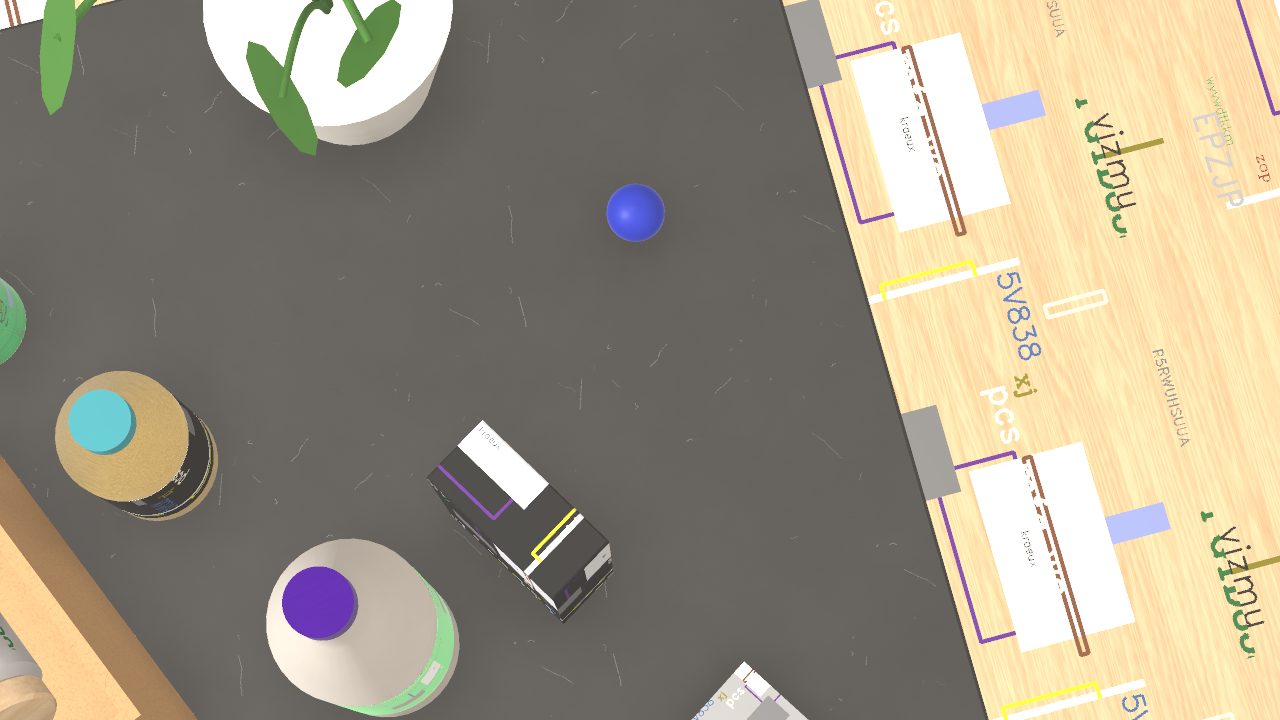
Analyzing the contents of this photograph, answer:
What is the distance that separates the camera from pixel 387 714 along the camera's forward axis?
1.348 metres

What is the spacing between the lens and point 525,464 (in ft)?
4.062

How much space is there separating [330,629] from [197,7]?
484 mm

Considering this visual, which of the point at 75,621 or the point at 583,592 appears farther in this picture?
the point at 583,592

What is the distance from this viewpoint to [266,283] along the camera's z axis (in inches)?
56.18

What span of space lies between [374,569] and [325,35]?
299 millimetres

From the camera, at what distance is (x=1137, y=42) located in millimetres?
2380

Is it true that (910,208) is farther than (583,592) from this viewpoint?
Yes

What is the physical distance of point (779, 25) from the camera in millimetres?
1450

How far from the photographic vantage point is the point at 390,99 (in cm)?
132.6

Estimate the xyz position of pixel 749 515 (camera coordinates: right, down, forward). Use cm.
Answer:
(5.8, 8.3, 140.6)

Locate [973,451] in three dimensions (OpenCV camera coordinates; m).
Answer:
(0.293, 0.080, 2.318)

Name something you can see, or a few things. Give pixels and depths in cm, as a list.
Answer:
- ball [635,212]: 140.1 cm
- bottle [361,629]: 114.5 cm

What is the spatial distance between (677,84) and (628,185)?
7.2 centimetres

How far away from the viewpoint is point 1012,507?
2310 mm

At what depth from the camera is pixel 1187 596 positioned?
229.7cm

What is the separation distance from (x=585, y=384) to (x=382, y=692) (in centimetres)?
27.1

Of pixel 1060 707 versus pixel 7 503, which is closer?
pixel 7 503
